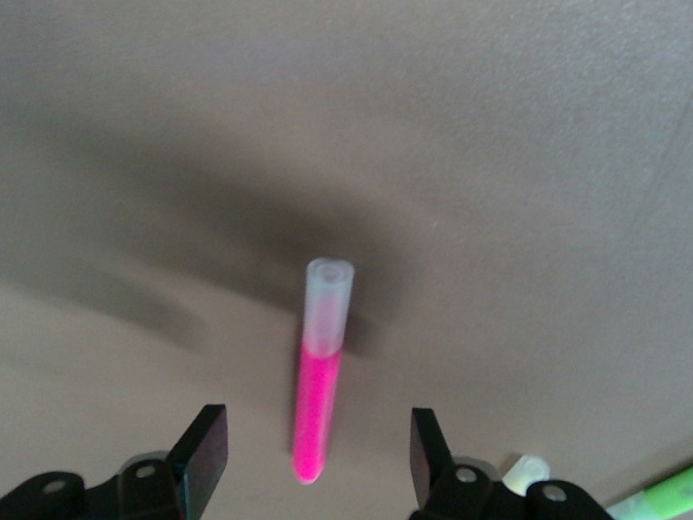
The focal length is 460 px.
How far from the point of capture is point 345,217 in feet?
0.493

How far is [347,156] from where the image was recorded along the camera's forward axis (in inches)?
5.42

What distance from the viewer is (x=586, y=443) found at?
22.0 centimetres

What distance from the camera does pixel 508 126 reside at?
130 mm

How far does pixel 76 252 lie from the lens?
0.164m

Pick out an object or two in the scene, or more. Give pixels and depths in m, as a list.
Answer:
- green pen (673,491): 0.227 m

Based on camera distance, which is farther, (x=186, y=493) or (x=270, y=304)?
(x=270, y=304)

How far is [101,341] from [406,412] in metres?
0.138

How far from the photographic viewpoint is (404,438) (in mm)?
224

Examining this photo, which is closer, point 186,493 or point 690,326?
point 186,493

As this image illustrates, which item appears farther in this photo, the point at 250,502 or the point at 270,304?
the point at 250,502

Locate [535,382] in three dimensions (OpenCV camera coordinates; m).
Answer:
(0.082, 0.053, 0.194)

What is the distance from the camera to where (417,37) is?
117mm

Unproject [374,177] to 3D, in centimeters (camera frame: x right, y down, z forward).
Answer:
(0.9, -2.5, 14.1)

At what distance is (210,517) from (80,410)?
0.119 meters

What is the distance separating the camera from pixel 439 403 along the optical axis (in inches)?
8.11

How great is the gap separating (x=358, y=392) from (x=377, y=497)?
9.8 cm

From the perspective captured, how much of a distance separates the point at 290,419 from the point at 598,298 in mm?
145
